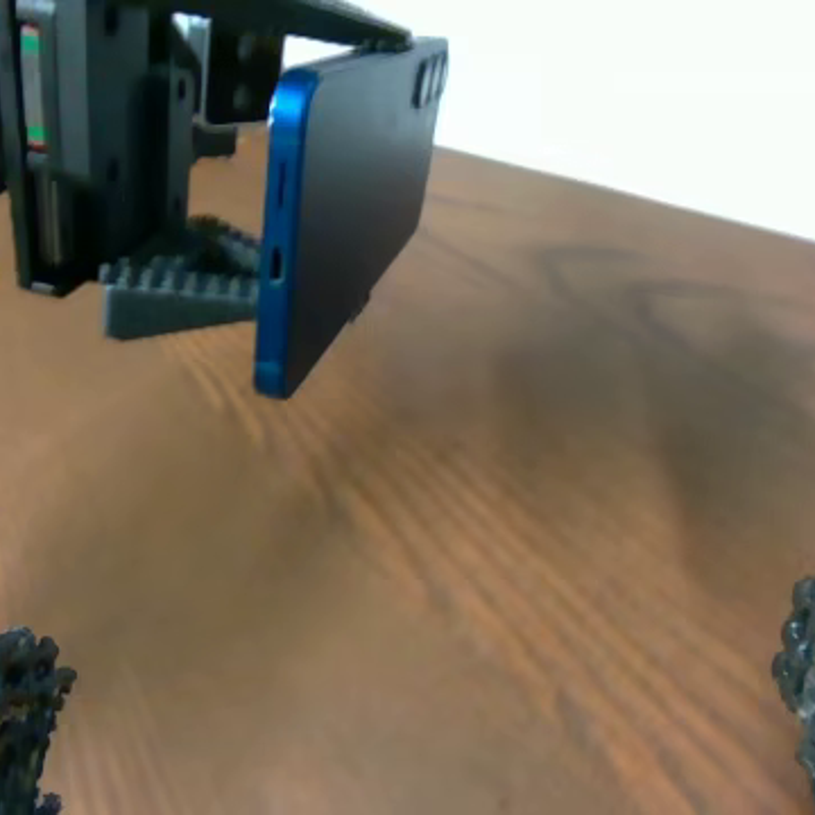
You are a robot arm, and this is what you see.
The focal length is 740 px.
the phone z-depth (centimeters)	16.9
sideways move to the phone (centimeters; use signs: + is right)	-0.8
